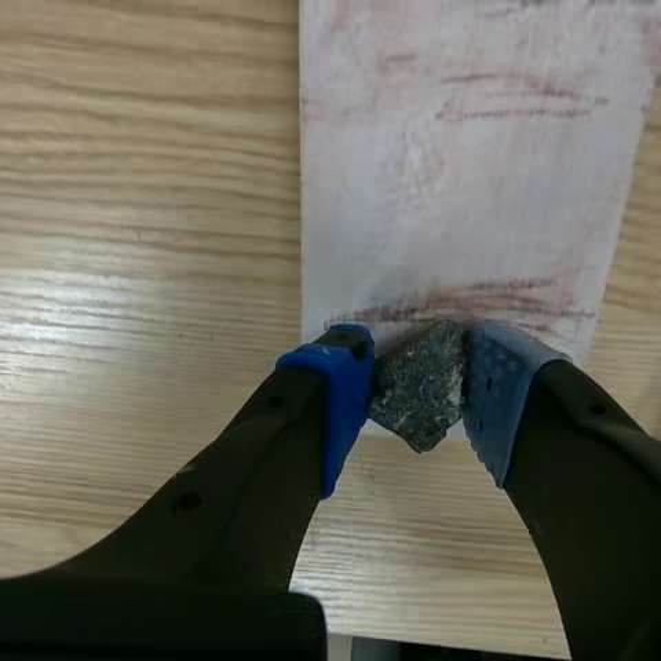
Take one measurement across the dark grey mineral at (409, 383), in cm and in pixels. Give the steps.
Real span ≈ 2.1 cm
Edge pixels: (375, 382), (462, 387)
Apparent span = √((462 − 375)² + (387 − 382)²) = 87 px
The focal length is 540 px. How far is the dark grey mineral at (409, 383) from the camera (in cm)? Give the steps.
Depth = focal length × real span / apparent span = 540 × 2.1 / 87 = 13.0 cm
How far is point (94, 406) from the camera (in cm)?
14.6
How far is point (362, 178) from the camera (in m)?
0.101
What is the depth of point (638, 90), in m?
0.092
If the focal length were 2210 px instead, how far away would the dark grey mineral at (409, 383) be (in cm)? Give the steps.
Depth = focal length × real span / apparent span = 2210 × 2.1 / 87 = 53.3 cm
